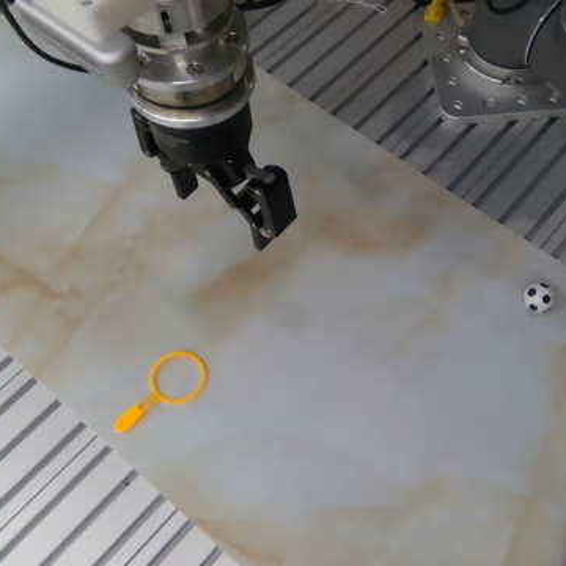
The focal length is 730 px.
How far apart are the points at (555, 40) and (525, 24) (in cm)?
4.7
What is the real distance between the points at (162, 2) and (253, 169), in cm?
15.3
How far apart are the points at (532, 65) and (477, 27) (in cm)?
10.1
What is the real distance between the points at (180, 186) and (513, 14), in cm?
51.1
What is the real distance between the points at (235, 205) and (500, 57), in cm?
55.1
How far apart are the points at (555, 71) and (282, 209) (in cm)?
48.7
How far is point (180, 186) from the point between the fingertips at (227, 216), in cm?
4.9
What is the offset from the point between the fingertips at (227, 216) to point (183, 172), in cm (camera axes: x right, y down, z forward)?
-3.6, -3.7, -1.3
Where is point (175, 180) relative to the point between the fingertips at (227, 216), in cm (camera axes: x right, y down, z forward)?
-4.2, -3.0, -1.5
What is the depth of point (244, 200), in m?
0.58
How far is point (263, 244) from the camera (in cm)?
62.4
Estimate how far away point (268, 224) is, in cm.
57.2
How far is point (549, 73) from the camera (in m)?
0.91
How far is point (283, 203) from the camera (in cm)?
56.6
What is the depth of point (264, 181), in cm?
53.7
